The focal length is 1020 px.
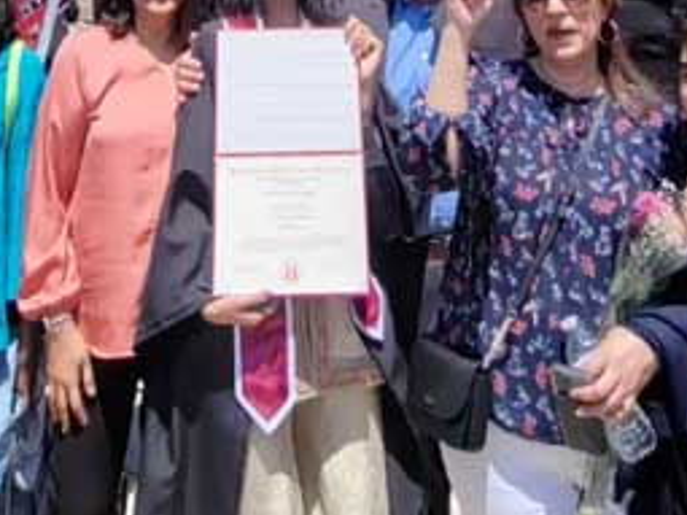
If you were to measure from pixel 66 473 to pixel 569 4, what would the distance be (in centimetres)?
177

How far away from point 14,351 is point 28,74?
846mm

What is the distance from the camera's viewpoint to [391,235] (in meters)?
2.65

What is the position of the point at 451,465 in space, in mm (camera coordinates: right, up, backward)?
(255, -489, -2550)

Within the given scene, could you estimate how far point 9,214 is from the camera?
3.01 metres

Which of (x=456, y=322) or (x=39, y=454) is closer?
(x=456, y=322)

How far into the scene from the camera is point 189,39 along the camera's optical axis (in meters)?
2.88

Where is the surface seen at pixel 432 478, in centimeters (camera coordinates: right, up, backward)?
(24, -59, -289)

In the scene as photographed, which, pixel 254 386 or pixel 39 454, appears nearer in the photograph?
pixel 254 386

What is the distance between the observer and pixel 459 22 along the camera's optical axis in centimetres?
252

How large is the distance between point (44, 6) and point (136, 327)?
57.7 inches

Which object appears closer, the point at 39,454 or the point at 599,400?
the point at 599,400

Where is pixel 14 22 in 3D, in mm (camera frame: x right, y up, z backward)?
(-1055, 751, -3150)

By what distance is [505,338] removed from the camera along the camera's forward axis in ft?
7.91

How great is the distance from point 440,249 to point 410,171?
0.68m

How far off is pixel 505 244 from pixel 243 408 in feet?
2.44

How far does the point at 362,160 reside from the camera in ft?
8.17

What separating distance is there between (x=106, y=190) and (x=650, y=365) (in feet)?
4.62

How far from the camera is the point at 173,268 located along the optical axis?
2.55 metres

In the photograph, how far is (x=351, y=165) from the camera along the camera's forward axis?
2.45m

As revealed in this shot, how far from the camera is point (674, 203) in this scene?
2301 millimetres
